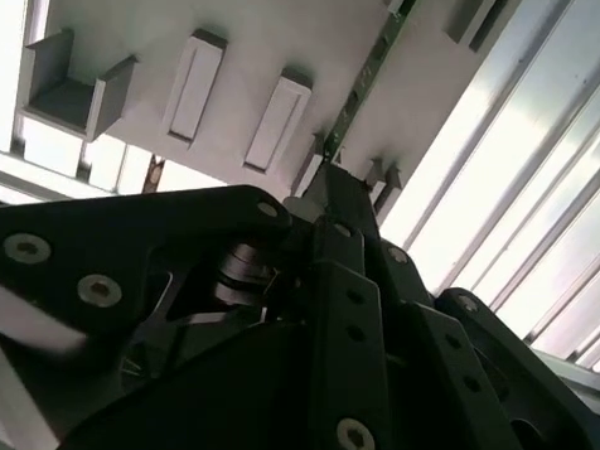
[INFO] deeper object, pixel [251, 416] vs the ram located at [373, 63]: The ram located at [373, 63]
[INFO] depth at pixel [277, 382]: 78mm
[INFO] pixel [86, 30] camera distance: 251mm
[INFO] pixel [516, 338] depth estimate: 117mm
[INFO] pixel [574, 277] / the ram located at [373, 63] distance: 197mm
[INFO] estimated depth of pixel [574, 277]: 321mm
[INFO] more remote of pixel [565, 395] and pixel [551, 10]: Pixel [551, 10]
